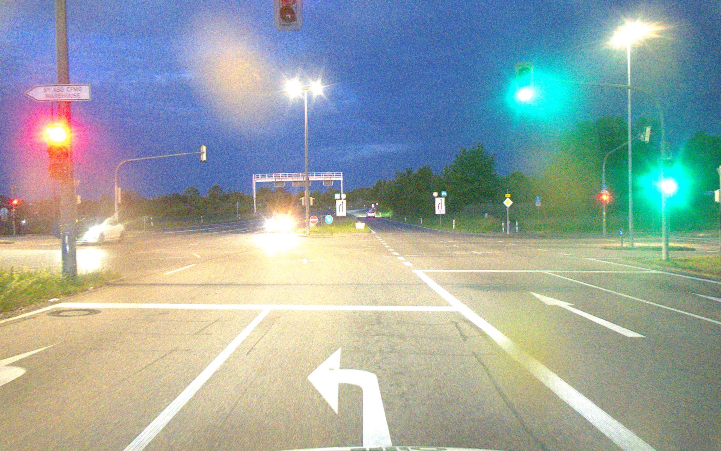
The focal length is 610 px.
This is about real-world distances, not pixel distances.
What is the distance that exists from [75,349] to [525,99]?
17355 millimetres

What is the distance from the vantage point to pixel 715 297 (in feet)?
40.0

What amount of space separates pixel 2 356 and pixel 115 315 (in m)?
2.86

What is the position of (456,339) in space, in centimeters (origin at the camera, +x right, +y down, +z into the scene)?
(118, 147, 793)

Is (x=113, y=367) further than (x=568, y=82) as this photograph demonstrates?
No

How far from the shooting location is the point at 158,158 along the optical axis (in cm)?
4708

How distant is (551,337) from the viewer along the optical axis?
8024 millimetres

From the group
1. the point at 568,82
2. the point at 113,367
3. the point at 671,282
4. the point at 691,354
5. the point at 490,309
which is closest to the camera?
the point at 113,367

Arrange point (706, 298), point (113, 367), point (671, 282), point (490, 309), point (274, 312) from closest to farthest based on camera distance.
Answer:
point (113, 367) → point (274, 312) → point (490, 309) → point (706, 298) → point (671, 282)

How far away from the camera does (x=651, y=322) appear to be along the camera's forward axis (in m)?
9.23

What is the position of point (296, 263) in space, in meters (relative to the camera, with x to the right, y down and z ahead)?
(-2.36, 1.35, 20.44)

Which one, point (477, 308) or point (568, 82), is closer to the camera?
point (477, 308)

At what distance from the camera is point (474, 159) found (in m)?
74.8

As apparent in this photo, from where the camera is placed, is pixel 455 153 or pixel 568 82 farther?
pixel 455 153

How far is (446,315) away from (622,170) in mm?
56733

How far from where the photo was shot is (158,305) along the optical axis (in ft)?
35.1

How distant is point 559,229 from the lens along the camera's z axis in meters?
52.0

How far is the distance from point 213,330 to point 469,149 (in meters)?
69.5

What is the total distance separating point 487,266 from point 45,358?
1492 centimetres

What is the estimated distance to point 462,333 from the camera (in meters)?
8.36

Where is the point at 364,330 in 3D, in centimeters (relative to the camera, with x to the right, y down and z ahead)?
(-3, 144, 842)

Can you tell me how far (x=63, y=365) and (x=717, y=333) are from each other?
8.29m

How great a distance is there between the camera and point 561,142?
6350cm
